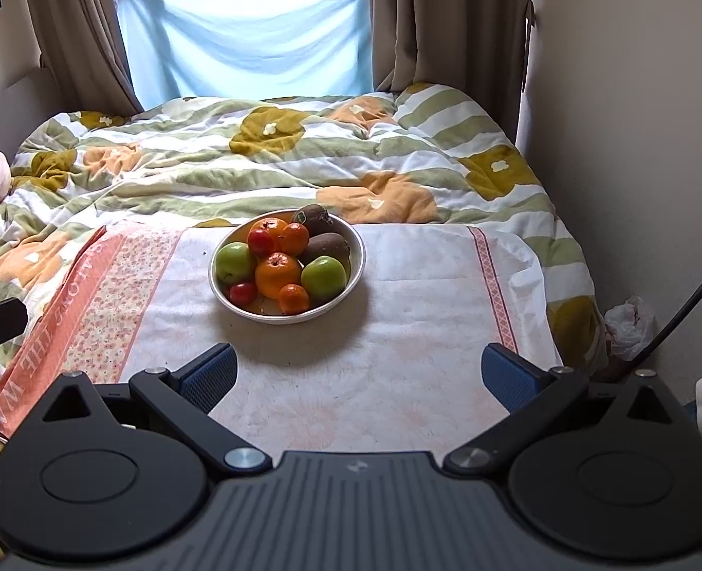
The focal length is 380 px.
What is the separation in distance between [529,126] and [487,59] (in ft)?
1.006

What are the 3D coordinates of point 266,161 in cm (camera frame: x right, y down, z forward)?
(-23.7, -34.5, 102.1)

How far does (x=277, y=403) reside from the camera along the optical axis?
0.376 meters

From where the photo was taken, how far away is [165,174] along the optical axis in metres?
0.980

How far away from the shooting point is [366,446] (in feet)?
1.123

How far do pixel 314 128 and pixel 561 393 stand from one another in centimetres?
108.7

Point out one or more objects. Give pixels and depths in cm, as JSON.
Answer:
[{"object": "wall", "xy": [659, 120], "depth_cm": 58.8}, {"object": "white bowl", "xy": [357, 261], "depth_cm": 47.6}, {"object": "white bag", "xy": [628, 320], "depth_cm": 71.7}]

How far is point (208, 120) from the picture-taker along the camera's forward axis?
3.926ft

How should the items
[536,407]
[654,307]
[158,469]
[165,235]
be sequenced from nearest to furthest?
[158,469] → [536,407] → [165,235] → [654,307]

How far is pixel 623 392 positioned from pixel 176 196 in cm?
108.3

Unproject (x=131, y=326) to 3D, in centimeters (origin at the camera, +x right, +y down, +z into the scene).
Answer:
(-28.6, 5.8, 44.1)

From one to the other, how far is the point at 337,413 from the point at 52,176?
1.250m

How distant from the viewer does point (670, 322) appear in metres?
0.456

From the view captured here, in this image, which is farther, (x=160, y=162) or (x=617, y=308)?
(x=160, y=162)

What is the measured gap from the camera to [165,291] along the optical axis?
0.483 metres

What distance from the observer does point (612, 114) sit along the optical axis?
76.7 centimetres

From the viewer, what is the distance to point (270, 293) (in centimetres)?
44.1

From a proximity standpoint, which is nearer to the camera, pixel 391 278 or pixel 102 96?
pixel 391 278
